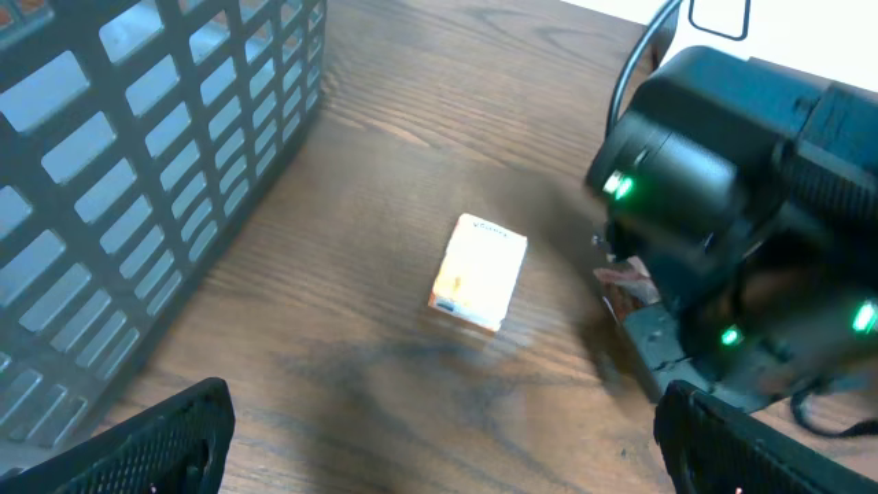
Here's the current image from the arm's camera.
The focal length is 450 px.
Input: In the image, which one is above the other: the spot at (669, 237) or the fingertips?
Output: The spot at (669, 237).
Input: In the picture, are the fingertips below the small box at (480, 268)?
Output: Yes.
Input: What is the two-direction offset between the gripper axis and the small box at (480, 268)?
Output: 27 millimetres right, 77 millimetres down.
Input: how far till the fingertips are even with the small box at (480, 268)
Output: Approximately 203 millimetres.
